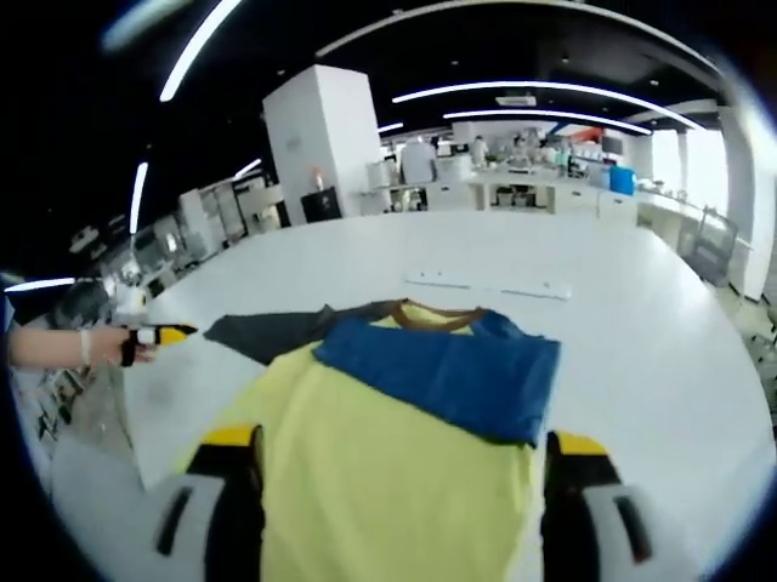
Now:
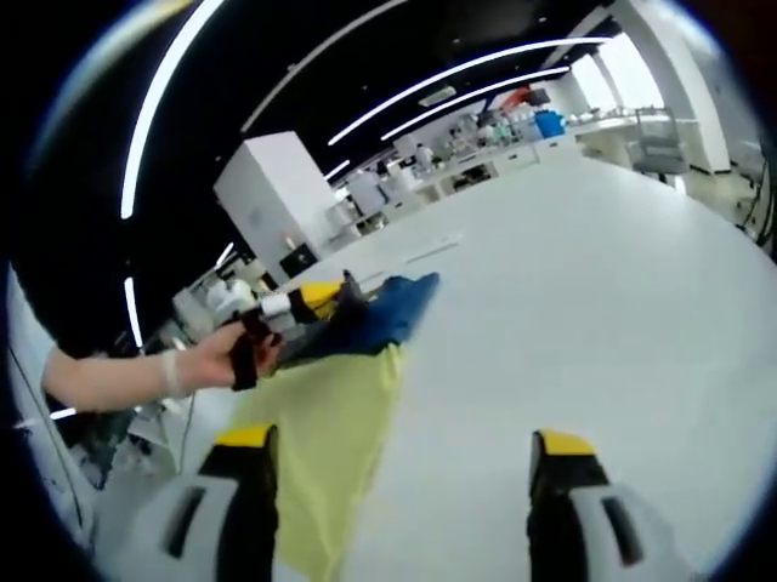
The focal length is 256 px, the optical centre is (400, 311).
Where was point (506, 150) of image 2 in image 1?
[568, 183]
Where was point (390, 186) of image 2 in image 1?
[444, 166]
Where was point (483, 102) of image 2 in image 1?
[554, 124]
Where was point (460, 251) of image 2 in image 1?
[573, 315]
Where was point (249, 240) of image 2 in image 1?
[278, 164]
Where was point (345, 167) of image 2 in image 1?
[398, 128]
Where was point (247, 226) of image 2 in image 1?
[282, 149]
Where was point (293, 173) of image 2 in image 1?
[349, 115]
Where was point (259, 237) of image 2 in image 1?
[289, 164]
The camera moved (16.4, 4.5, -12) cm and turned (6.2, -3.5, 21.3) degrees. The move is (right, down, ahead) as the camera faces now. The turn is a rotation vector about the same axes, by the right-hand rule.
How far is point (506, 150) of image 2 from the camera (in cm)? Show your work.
In image 1: (568, 183)
Lens distortion: too large to triangulate
Depth ≈ 177.5 cm
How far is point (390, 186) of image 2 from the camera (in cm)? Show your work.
In image 1: (444, 166)
Lens distortion: too large to triangulate
Depth ≈ 230.6 cm
